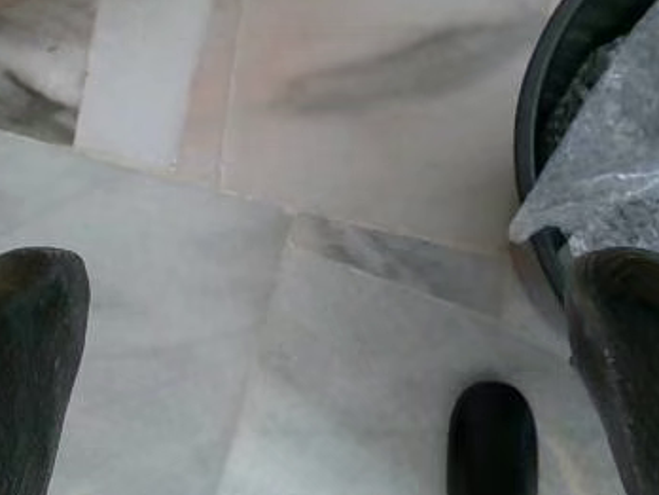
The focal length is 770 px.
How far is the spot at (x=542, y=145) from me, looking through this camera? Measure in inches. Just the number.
14.7

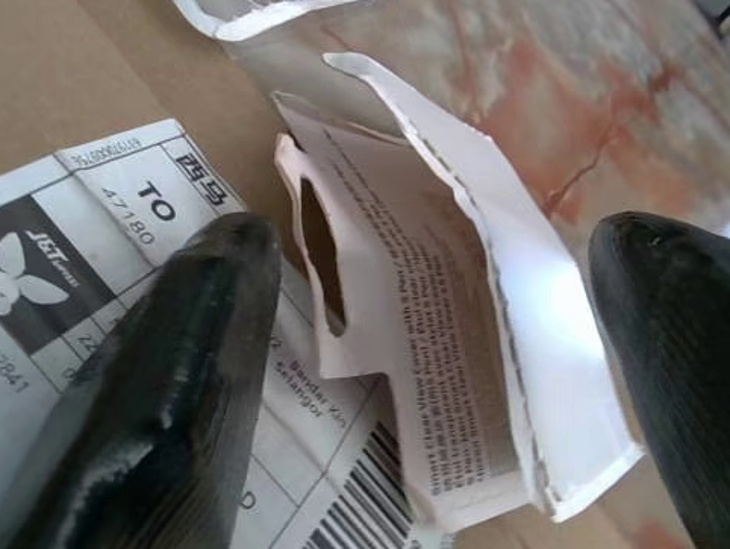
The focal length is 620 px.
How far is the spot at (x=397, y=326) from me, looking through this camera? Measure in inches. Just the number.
4.4

